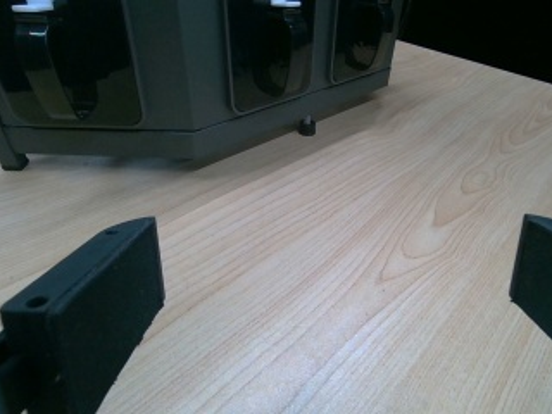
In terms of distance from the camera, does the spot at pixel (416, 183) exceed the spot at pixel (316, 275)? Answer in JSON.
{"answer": true}
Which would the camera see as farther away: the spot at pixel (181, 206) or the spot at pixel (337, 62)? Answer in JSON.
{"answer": "spot at pixel (337, 62)"}
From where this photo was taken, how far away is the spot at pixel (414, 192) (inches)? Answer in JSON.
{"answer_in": 10.8}
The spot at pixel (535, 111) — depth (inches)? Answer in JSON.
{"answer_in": 17.8}
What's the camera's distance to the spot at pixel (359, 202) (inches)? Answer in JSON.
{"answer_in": 10.2}
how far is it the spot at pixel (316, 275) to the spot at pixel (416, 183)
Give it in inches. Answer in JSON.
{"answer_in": 5.3}
